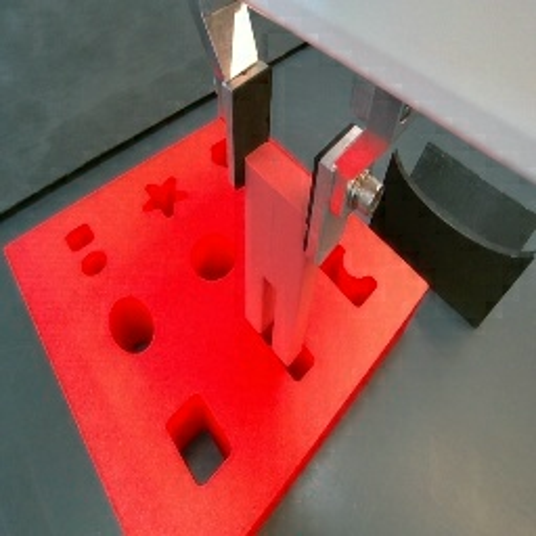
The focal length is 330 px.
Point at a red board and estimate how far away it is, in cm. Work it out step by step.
Position in the image: (132, 294)
Endpoints: (39, 229), (323, 436)
Span in pixels = √((323 − 39)² + (436 − 229)²) = 351 px
Physical span ≈ 23.8 cm
Distance from the camera = focal length × physical span / span in pixels = 330 × 23.8 / 351 = 22.4 cm
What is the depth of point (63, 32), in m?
0.340
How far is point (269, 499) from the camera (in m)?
0.174
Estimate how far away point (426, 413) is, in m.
0.249
